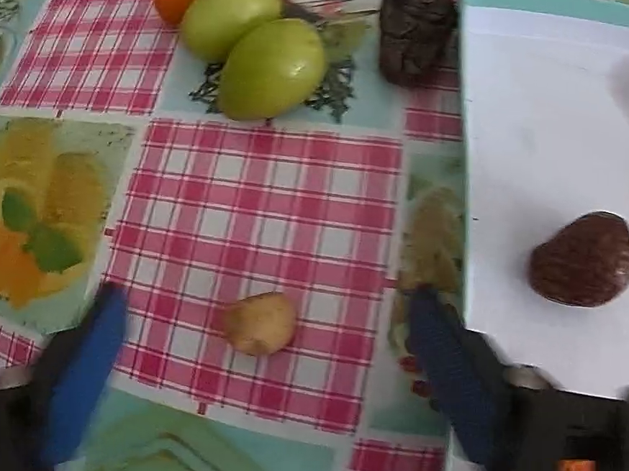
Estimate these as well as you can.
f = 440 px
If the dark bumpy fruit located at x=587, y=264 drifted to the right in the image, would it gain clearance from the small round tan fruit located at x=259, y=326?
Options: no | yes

yes

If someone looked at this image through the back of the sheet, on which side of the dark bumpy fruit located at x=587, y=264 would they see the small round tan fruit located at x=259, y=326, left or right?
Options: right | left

right

